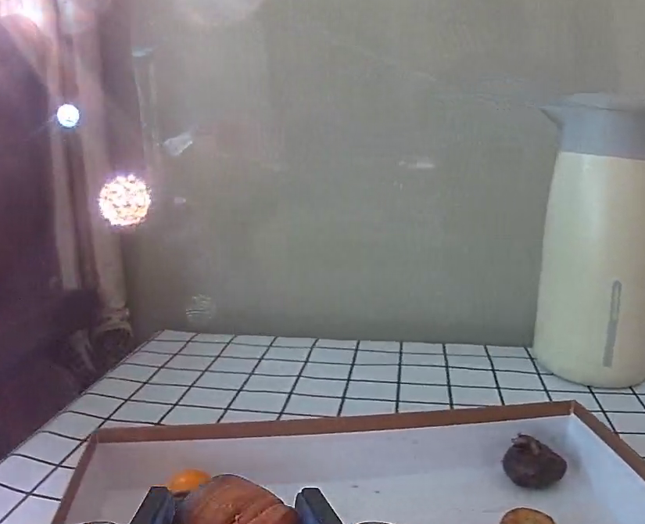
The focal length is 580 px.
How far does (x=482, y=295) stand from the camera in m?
0.66

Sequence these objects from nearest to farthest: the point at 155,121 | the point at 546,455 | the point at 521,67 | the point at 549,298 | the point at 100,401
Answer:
the point at 546,455 → the point at 100,401 → the point at 549,298 → the point at 521,67 → the point at 155,121

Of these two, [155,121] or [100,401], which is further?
[155,121]

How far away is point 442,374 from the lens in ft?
1.82

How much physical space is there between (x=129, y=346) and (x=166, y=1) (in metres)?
0.44

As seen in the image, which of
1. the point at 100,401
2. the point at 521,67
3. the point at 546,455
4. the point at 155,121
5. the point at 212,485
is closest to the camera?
the point at 212,485

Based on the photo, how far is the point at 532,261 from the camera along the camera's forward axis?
25.36 inches

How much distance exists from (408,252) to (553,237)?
0.595 feet

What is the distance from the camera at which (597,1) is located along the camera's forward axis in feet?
1.90

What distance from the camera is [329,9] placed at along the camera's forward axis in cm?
63.2

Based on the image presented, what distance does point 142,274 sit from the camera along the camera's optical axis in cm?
72.1

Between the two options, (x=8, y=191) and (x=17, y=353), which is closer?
(x=17, y=353)

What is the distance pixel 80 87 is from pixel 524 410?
1.920 ft

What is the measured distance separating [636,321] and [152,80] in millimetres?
593

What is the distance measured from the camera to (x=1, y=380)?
0.47m

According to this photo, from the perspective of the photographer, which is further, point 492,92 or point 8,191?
point 492,92

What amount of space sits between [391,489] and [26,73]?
22.89 inches

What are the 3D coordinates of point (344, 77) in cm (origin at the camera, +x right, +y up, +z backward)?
(2.9, 21.0, -64.4)

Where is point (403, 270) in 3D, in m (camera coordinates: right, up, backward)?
(0.093, -0.009, -0.671)

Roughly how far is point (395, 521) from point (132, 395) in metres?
0.29

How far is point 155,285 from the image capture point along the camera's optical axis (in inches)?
28.41

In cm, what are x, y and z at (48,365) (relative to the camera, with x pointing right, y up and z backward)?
(-30.4, -11.0, -59.6)

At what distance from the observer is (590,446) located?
0.35 metres
